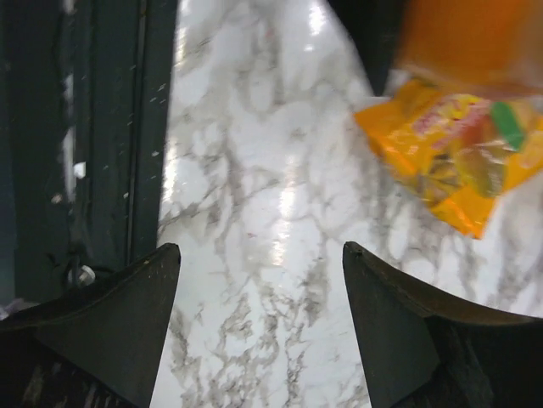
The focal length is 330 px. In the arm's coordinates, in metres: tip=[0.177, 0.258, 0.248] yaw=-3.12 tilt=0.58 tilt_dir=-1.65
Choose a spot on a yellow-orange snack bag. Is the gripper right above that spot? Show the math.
Yellow-orange snack bag: at (461, 149)
Going straight down, the gripper lands at: (252, 163)
Offset right in the picture ~ 0.198 m
Offset up in the picture ~ 0.022 m
Picture right, in the arm's axes = (cos(yaw), sin(yaw)) = (cos(-3.12), sin(-3.12)) = (-1.000, -0.022)
Picture up, in the arm's axes = (-sin(yaw), cos(yaw)) = (0.022, -1.000)
Move = offset right * picture right + offset up * picture up = 0.198 * (-1.000, -0.022) + 0.022 * (0.022, -1.000) = (-0.198, -0.026) m
Goal = tip + move = (0.177, 0.258) + (-0.198, -0.026) = (-0.021, 0.232) m
Length of the move = sqrt((-0.198)**2 + (-0.026)**2) = 0.200 m
Lined up (within 0.02 m)? 0.200 >= 0.02, so no
